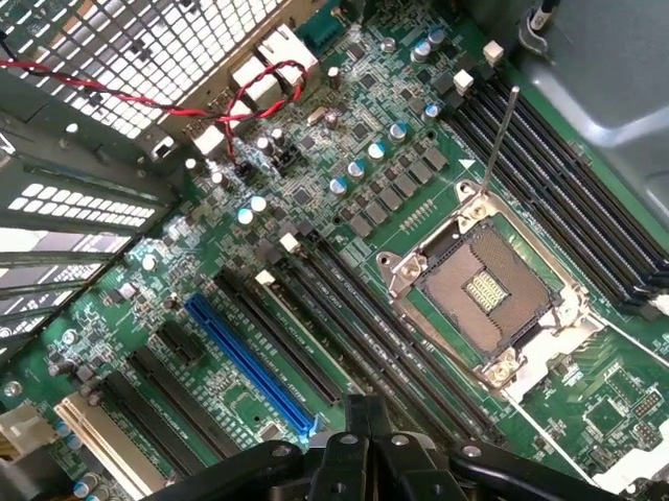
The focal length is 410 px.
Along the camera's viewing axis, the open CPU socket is 8.5 inches out.
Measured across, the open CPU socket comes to 3.4 inches.
